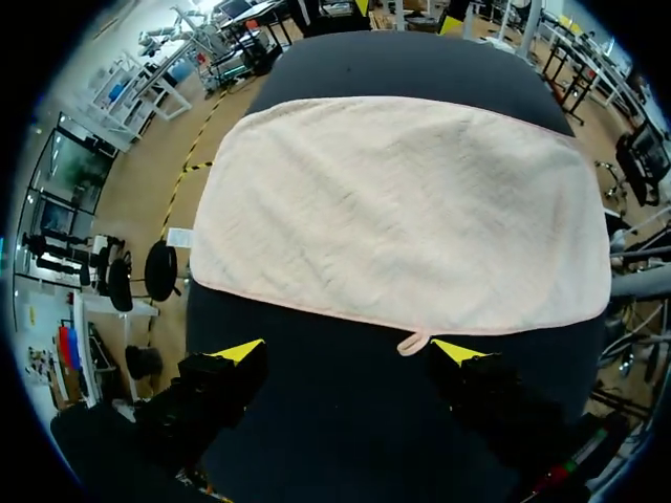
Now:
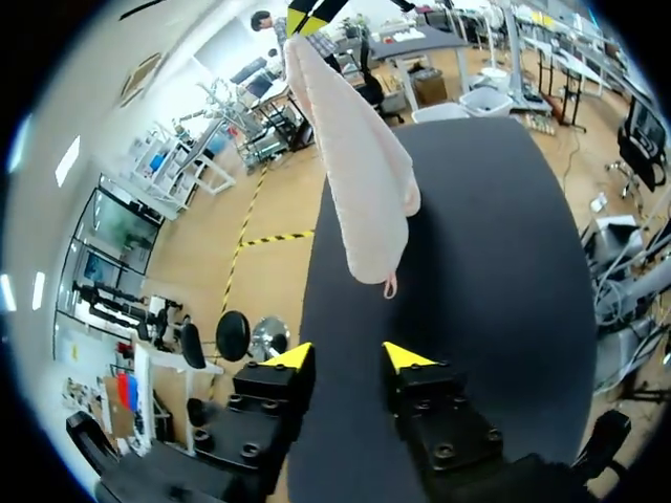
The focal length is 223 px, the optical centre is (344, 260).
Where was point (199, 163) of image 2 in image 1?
[160, 91]
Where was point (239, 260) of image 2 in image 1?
[181, 186]
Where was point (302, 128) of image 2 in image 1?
[273, 53]
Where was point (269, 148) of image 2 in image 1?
[233, 71]
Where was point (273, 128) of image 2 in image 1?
[241, 51]
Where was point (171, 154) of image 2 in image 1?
[132, 82]
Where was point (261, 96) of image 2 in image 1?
[235, 17]
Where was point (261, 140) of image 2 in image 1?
[226, 63]
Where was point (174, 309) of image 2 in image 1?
[116, 247]
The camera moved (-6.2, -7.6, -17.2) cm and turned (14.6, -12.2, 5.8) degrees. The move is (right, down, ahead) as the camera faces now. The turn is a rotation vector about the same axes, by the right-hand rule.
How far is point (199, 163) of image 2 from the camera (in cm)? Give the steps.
Match in image 1: (160, 91)
Lens distortion: too large to triangulate
Depth ≈ 343.8 cm
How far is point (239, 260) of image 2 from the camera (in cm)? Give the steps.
Match in image 1: (181, 186)
Lens distortion: too large to triangulate
Depth ≈ 190.0 cm
